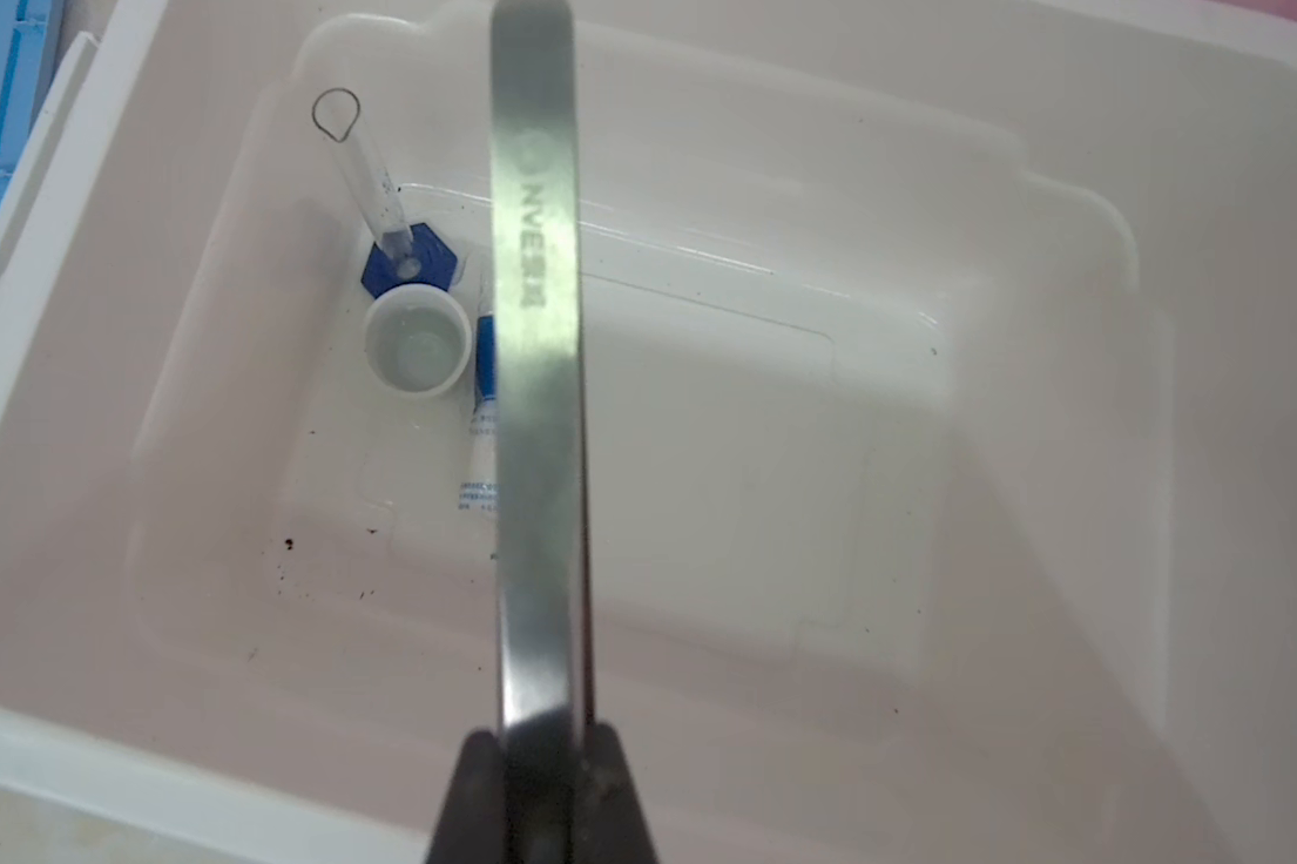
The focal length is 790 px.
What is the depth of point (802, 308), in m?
0.36
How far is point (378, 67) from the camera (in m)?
0.29
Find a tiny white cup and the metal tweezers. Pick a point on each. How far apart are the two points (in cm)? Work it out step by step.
Tiny white cup: pixel (417, 321), depth ≈ 32.7 cm
Metal tweezers: pixel (542, 859), depth ≈ 8.1 cm
Offset across the image ≈ 7.2 cm
Depth offset = 32.7 − 8.1 = 24.6 cm
Distance = √(offset across the image² + depth offset²) = √(7.2² + 24.6²) = 25.6 cm
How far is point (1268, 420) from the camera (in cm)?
20.6
